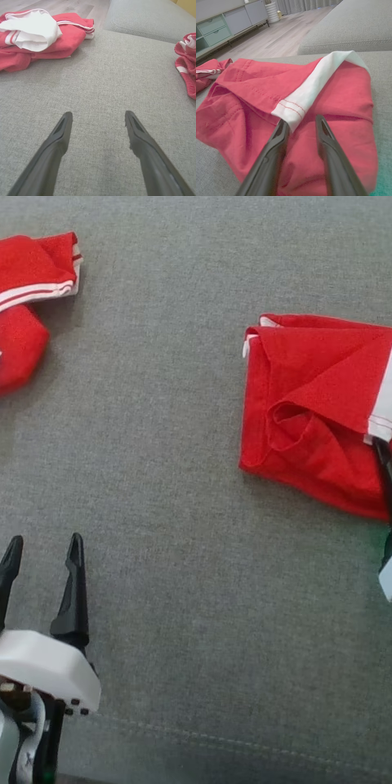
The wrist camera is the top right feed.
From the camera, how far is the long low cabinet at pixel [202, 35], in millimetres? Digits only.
1875
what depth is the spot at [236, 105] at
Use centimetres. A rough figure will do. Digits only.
12
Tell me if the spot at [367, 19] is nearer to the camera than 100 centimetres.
yes
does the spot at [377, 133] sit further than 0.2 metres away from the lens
no
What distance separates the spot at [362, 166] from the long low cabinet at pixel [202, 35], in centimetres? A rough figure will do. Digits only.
236
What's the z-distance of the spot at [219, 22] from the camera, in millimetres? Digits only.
2054
